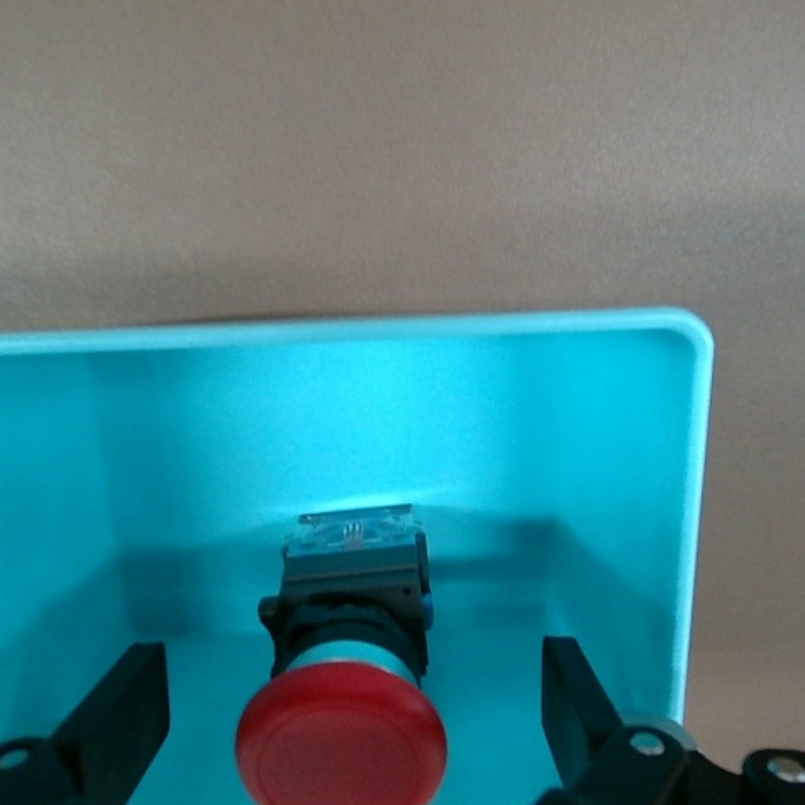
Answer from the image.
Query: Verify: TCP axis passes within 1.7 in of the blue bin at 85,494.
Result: no
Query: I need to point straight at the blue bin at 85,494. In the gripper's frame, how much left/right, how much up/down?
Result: Move the gripper 7.6 cm left and 3.7 cm up.
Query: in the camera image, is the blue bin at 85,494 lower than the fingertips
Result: No.
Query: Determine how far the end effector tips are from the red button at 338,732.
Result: Distance is 4.9 cm.
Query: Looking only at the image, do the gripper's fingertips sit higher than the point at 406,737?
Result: Yes.
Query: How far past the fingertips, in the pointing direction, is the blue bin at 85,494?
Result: About 1.8 cm, forward only.
